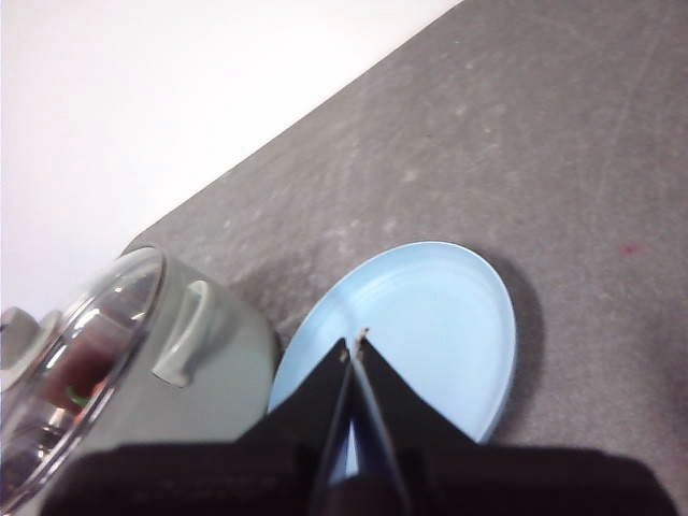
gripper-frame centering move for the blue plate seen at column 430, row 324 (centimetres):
right by 6 and down by 10
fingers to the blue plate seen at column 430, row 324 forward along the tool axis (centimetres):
19
